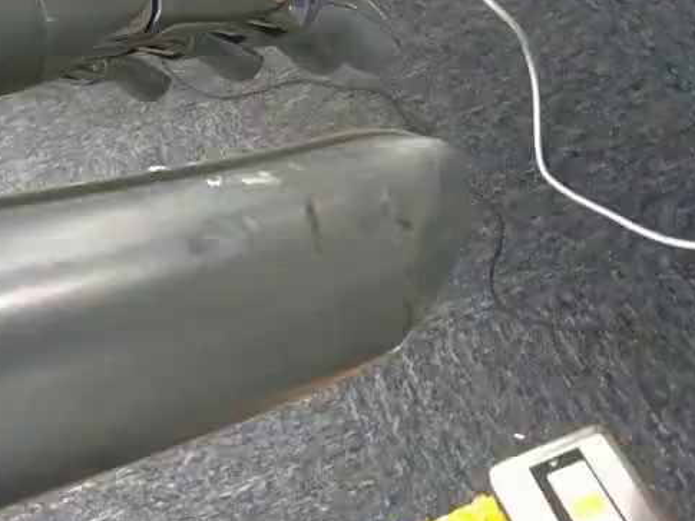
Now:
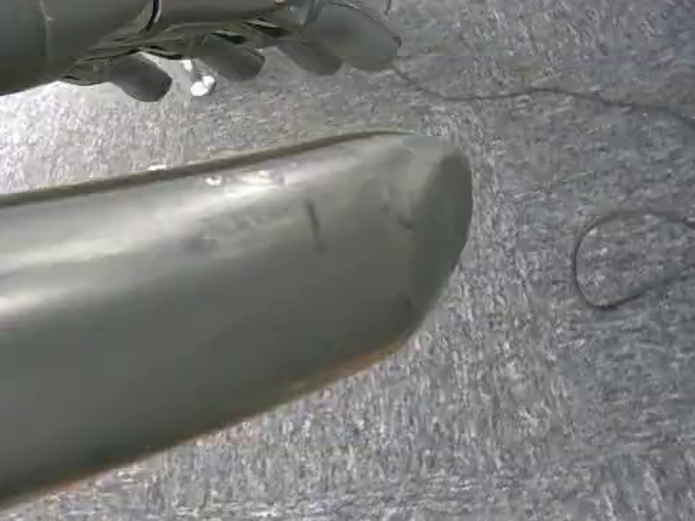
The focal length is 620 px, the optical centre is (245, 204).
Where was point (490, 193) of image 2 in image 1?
hidden
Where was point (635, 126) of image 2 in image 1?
[352, 115]
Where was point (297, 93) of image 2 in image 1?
[72, 114]
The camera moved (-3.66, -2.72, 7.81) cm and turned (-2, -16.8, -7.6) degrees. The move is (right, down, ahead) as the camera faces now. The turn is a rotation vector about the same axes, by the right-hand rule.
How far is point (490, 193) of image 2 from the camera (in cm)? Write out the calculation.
In image 1: hidden, so can't triangulate
Depth: about 70.7 cm
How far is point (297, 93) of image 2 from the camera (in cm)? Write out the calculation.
In image 1: (72, 114)
Lens distortion: small
With the camera's turn undone = (72, 114) rotated by (2, 16.8, 7.6) degrees = (271, 86)
Disparity in x = 271 - 297 = -26 px
Pixels from centre = 271 - 245 = 26 px
Depth = (focal length * move right - pixels from centre * move ahead) / disparity = (620 * (-3.66) - 26 * 7.81) / (-26) = (-2269.2 - 203.06) / (-26) = -2472.26 / (-26) = 95.1 cm
